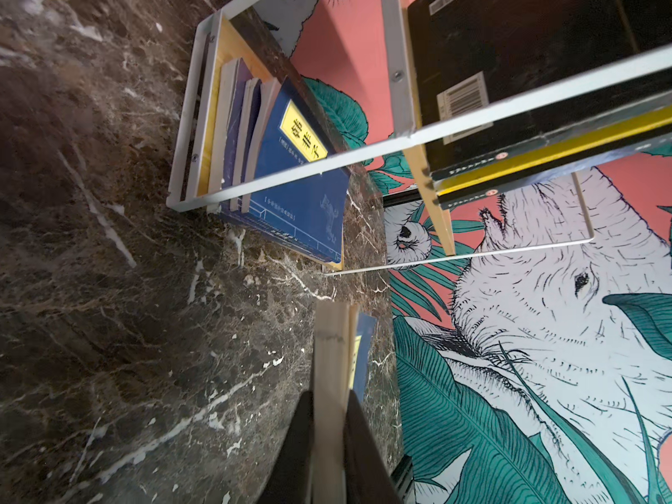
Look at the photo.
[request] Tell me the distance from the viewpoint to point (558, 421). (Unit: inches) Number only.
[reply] 27.5
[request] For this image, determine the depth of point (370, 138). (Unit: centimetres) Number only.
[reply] 71.6
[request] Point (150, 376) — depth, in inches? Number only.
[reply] 8.3
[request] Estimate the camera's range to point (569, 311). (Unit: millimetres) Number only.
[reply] 734
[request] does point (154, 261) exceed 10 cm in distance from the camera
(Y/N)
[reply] Y
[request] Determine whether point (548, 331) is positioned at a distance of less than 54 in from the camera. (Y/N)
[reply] Y
